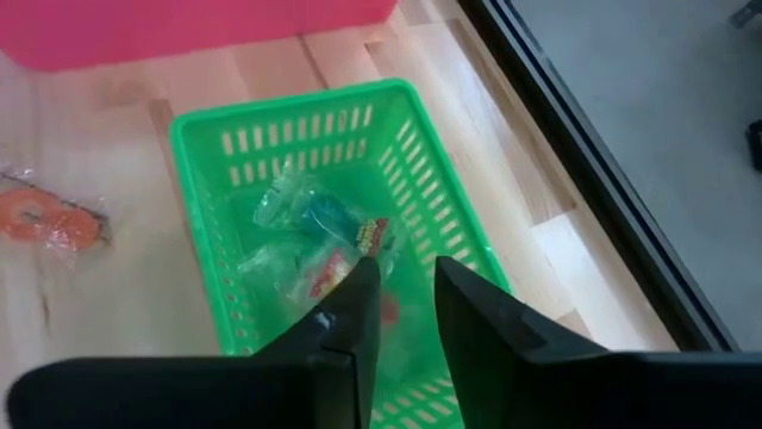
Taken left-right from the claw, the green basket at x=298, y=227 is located 5.3 cm left.
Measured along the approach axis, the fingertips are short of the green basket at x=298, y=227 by 9.2 cm.
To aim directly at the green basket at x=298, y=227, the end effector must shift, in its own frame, down.
